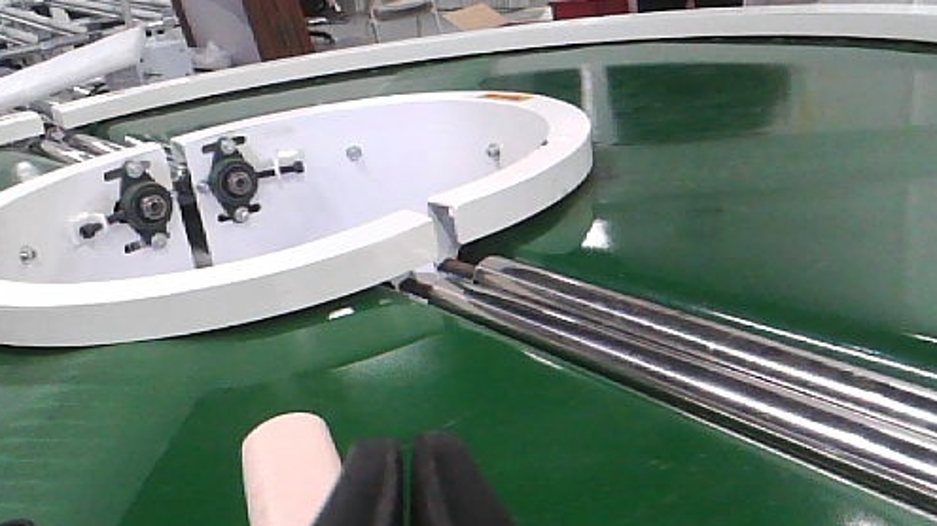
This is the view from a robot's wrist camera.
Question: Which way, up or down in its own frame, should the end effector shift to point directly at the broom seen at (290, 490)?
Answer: down

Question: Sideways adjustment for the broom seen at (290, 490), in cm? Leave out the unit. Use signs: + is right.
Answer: -3.9

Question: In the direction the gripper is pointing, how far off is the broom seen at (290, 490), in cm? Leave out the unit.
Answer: 19.4

